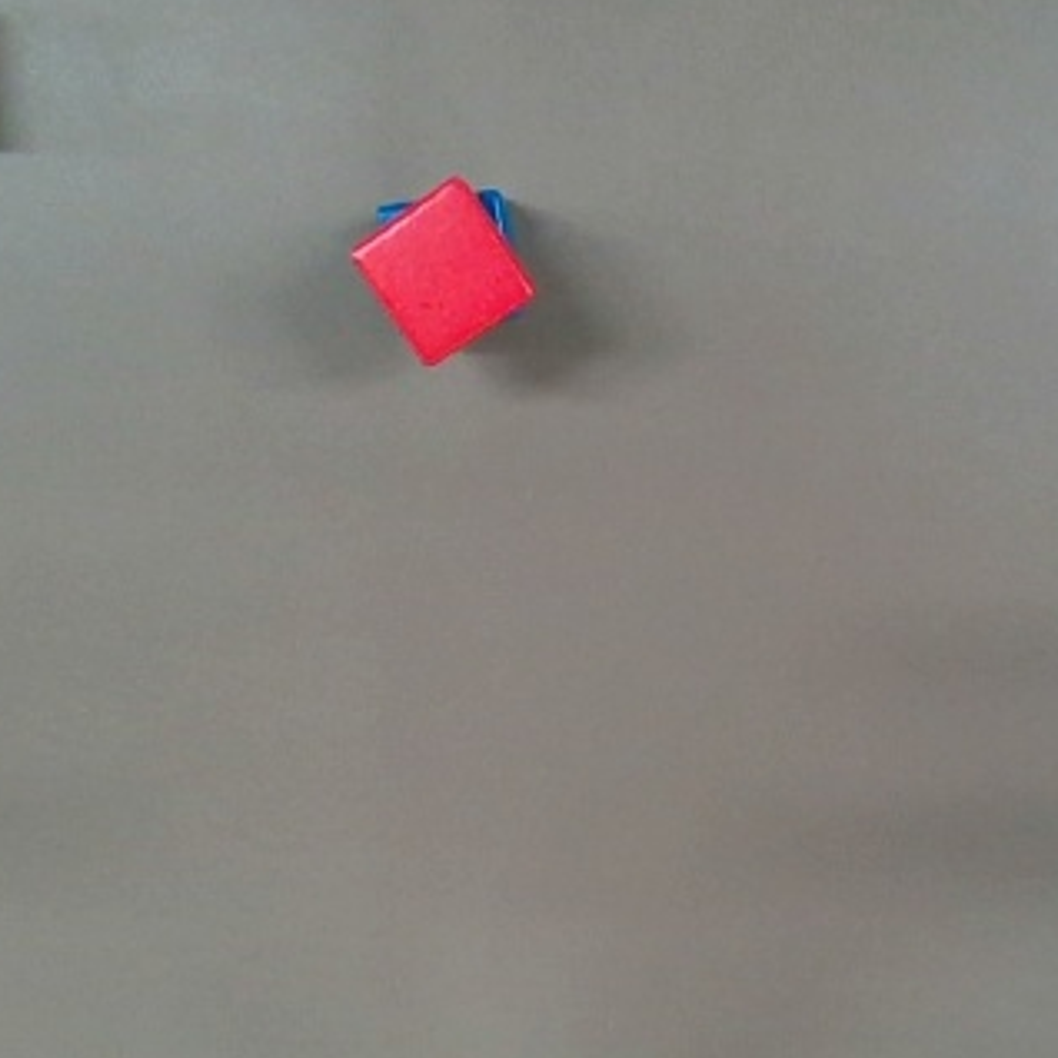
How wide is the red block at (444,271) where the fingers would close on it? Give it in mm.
I'd put it at 48 mm.
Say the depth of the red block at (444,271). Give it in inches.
It's 18.3 in away.
